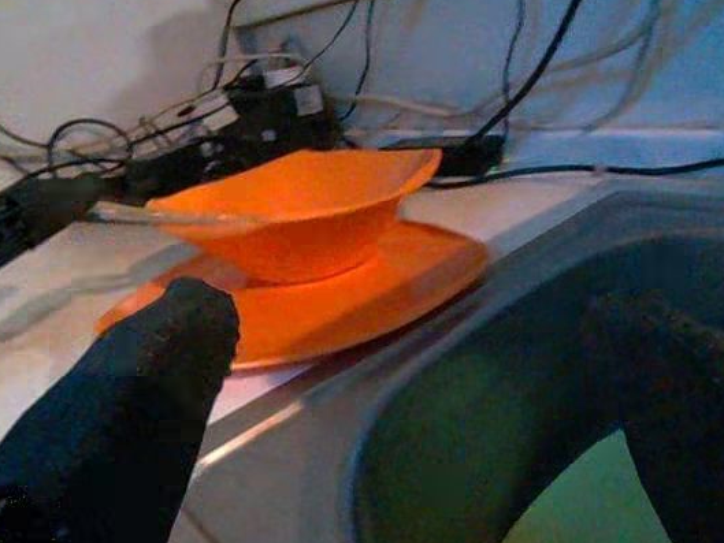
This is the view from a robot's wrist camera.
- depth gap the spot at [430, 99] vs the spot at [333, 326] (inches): 13
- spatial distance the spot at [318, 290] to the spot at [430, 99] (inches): 15
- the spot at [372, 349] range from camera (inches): 11
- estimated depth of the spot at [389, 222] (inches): 14
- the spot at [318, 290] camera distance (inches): 14
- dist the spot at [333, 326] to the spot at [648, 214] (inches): 10
